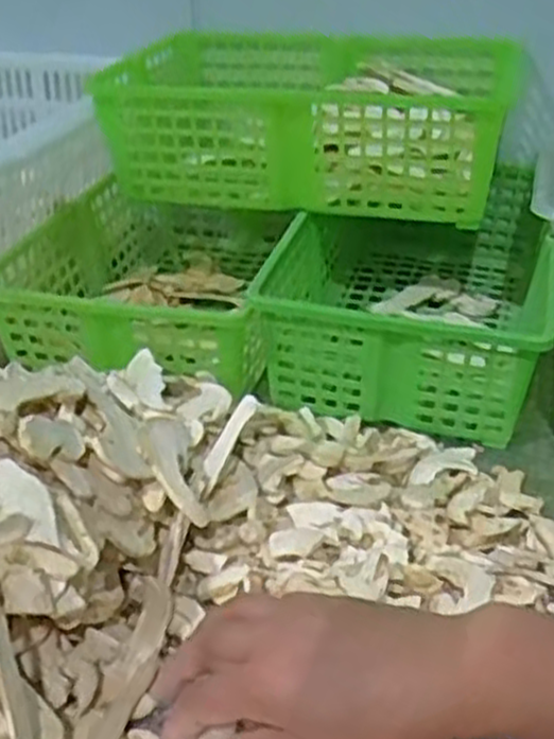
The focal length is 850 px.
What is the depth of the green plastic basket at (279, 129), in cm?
76.1
